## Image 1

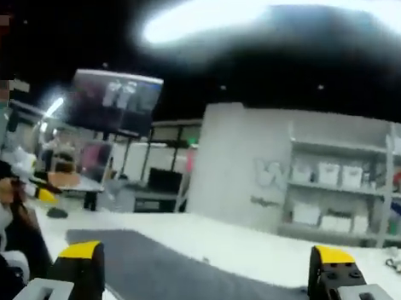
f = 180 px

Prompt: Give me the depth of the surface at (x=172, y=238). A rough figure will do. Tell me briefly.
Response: Approximately 0.7 m.

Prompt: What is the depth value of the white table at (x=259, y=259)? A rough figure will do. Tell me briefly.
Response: Somewhere near 0.6 m.

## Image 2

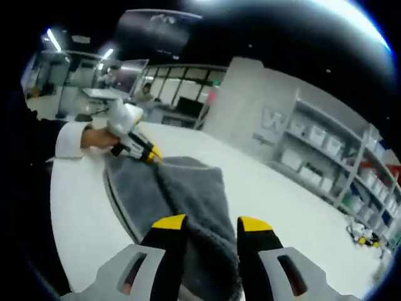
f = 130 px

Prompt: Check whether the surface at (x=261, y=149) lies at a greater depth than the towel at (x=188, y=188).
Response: Yes.

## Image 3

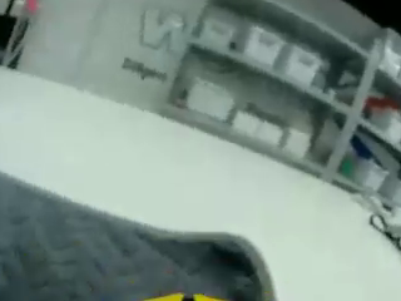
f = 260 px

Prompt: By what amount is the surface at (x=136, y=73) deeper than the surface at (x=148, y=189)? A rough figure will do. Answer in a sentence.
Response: The surface at (x=136, y=73) sits 2.2 m further back.

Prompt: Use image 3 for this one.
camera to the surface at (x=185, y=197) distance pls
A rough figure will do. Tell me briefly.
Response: 0.3 m.

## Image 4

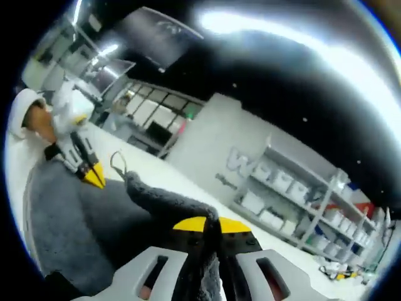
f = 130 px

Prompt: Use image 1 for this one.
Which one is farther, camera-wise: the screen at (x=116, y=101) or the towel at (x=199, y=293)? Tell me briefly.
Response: the screen

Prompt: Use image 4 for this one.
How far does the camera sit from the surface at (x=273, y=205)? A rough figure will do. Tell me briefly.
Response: About 2.3 m.

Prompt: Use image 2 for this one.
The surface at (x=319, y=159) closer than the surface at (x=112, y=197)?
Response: No.

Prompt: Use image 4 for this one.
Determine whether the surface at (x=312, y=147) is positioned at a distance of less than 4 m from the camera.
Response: Yes.

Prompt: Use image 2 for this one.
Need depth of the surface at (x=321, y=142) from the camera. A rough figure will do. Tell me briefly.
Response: Depth: 1.5 m.

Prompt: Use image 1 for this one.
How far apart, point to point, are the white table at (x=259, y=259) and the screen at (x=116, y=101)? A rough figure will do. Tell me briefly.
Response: Close to 1.0 m.

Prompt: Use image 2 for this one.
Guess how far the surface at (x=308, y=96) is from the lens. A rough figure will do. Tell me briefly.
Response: Around 2.1 m.

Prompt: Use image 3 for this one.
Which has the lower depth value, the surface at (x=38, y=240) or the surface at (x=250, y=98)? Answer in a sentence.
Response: The surface at (x=38, y=240) is in front.

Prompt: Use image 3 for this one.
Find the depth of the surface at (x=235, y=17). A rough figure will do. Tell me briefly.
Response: About 2.3 m from the camera.

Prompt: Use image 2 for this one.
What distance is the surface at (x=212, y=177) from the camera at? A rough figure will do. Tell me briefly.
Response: Close to 0.3 m.

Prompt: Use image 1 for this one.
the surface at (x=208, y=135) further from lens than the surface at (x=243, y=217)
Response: Yes.

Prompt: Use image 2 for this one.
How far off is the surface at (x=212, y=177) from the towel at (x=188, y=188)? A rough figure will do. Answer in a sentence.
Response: They're about 0.1 m apart.

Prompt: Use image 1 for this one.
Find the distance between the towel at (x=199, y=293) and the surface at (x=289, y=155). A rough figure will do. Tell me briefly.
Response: Somewhere around 2.1 m.

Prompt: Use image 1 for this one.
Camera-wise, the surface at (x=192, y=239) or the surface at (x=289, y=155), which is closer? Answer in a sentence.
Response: The surface at (x=192, y=239) is nearer.

